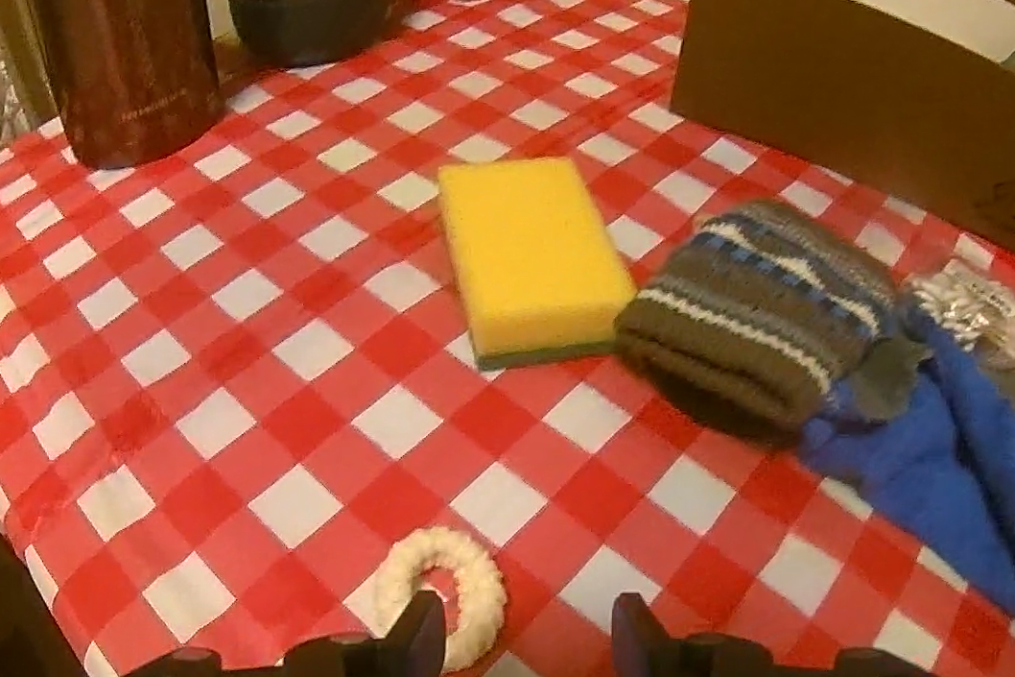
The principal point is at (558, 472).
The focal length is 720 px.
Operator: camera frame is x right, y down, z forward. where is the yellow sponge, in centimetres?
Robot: (0.5, -6.5, 29.3)
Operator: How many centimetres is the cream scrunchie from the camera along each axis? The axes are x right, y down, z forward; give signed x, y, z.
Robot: (-3.3, 3.8, 23.8)
